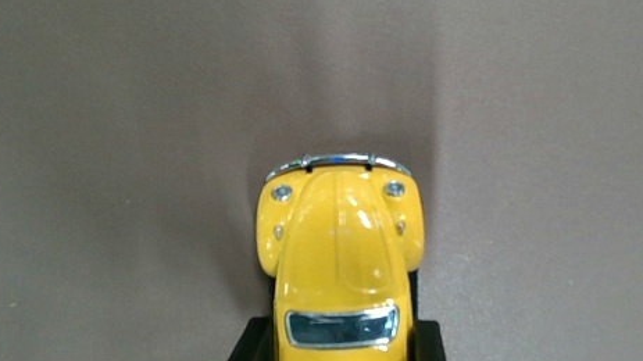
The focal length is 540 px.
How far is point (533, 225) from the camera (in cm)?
17.1
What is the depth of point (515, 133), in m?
0.165
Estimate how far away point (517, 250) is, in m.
0.172
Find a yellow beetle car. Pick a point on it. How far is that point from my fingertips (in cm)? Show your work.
Where the fingertips would meet: at (347, 350), depth ≈ 16.4 cm
Yellow beetle car: at (340, 229), depth ≈ 13.9 cm
Forward = object depth − fingertip depth = 13.9 − 16.4 = -2.5 cm
Right of the fingertips ≈ 0.0 cm
Down from the fingertips ≈ -4.0 cm
Total distance = √(forward² + right² + down²) = √((-2.5)² + 0.0² + (-4.0)²) = 4.7 cm
